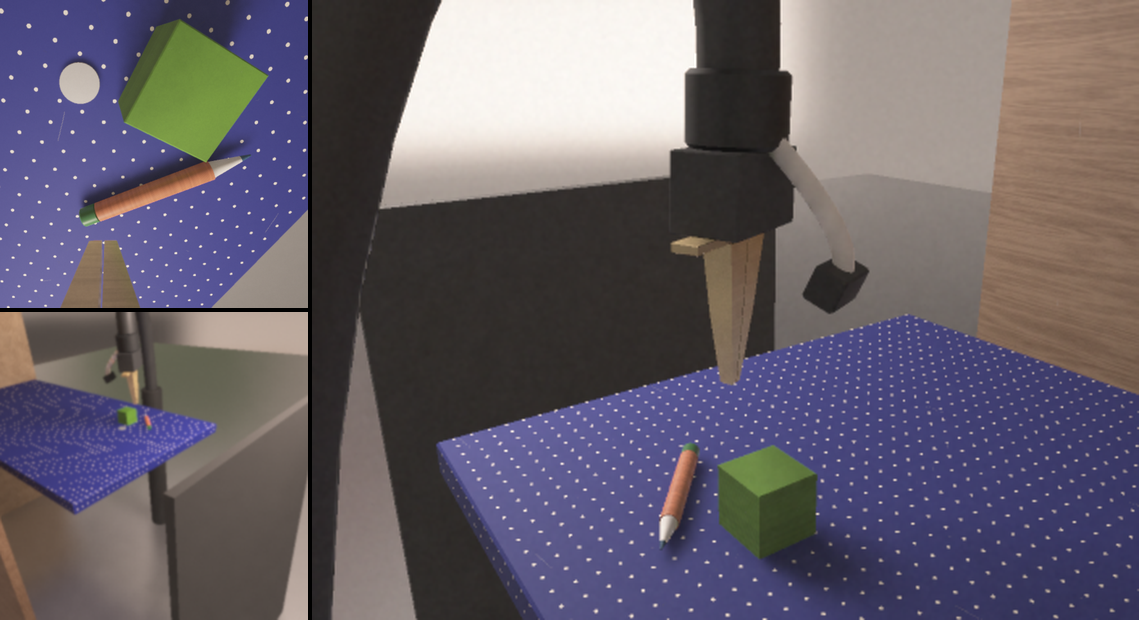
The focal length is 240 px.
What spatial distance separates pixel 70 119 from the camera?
0.15m

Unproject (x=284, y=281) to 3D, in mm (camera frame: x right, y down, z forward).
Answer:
(642, 649, 1368)

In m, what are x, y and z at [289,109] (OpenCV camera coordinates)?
(0.085, -0.029, 0.175)

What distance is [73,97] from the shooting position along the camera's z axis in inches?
5.52

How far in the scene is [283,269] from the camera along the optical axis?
1.33 metres

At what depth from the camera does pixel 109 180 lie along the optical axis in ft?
0.56

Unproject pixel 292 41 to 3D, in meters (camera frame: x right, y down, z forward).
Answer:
(0.078, -0.065, 0.157)

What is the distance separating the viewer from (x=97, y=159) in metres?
0.16

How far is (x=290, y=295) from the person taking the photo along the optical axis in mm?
1427

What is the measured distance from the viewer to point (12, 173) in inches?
6.03

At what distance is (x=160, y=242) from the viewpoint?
203mm

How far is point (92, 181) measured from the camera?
0.17 m
